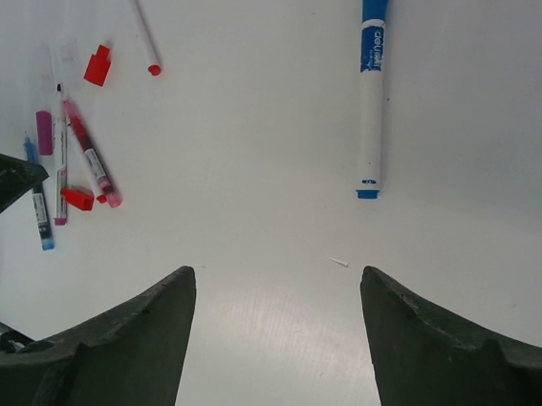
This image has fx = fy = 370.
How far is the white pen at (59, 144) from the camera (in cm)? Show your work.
Real size ≈ 13.6 cm
Opposite edges: (59, 84), (61, 224)
Size in pixels = sqrt((61 - 59)^2 + (224 - 84)^2) = 140 px
Depth = focal length * real size / size in pixels = 370 * 13.6 / 140 = 35.9 cm
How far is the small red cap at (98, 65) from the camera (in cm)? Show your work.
Real size ≈ 3.3 cm
Opposite edges: (93, 82), (105, 46)
Size in pixels = sqrt((105 - 93)^2 + (82 - 46)^2) = 38 px
Depth = focal length * real size / size in pixels = 370 * 3.3 / 38 = 32.1 cm
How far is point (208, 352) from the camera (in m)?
0.310
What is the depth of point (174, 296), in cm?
11.8
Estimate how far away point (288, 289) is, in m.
0.278
